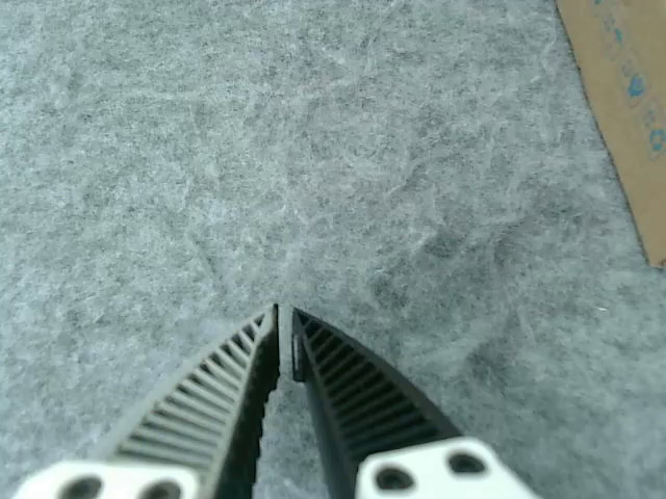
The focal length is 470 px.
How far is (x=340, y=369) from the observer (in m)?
0.11

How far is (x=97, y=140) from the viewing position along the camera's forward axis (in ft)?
0.61

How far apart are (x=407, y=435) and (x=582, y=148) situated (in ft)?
0.46

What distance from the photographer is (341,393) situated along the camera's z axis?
9.8 cm

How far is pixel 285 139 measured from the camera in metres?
0.18

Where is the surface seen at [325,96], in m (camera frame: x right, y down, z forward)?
(-0.003, -0.063, 0.187)

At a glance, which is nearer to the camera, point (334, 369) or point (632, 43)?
point (334, 369)

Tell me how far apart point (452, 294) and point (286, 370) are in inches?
2.41

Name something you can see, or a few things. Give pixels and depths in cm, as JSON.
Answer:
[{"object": "box", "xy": [625, 103], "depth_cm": 17.3}]

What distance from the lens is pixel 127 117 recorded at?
0.19 metres

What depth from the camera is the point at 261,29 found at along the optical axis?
19.9cm

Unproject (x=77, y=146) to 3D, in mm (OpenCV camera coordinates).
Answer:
(-100, -42, 185)

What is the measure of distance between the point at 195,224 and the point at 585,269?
0.454 ft

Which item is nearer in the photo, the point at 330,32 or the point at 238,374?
the point at 238,374

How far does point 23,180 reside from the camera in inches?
7.12

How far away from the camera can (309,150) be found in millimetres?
180
